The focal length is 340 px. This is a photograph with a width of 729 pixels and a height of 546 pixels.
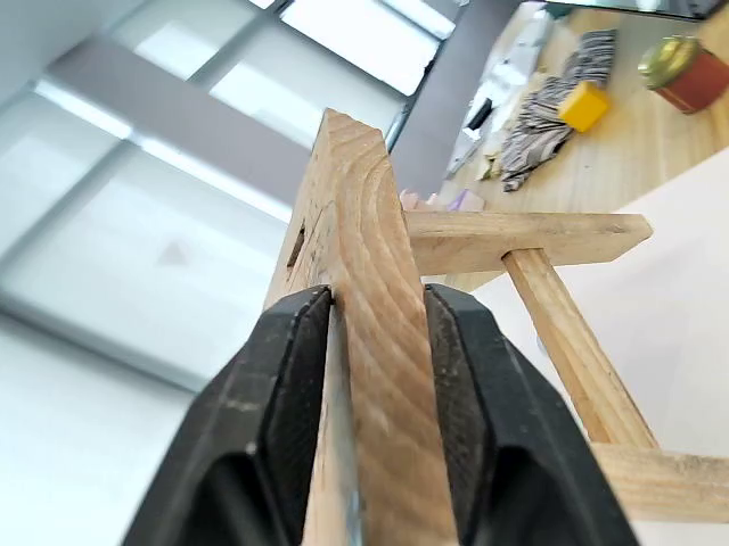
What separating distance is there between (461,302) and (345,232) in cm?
4.9

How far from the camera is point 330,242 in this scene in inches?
4.47

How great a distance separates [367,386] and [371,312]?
0.065 feet

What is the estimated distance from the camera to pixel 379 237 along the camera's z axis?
0.113 meters

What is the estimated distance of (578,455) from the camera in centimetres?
5.3

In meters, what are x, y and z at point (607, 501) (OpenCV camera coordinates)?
(0.032, 0.030, 0.047)

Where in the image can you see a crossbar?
(570, 341)

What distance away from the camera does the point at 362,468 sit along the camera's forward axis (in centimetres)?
7.5

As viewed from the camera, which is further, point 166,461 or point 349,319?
point 349,319

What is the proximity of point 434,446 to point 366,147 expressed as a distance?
0.113 metres

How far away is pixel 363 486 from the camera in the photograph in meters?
0.074

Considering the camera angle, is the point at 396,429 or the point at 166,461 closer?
the point at 166,461

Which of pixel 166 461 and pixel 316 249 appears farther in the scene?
pixel 316 249

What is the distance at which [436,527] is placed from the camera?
7.2 cm

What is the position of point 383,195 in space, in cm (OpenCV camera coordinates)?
(0.5, -3.3, 12.6)

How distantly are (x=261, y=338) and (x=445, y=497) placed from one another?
0.170 feet

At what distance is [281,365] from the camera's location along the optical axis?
2.44 inches

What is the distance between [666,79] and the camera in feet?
1.106

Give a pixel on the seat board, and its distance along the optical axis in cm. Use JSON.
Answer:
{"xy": [383, 387], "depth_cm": 8.4}
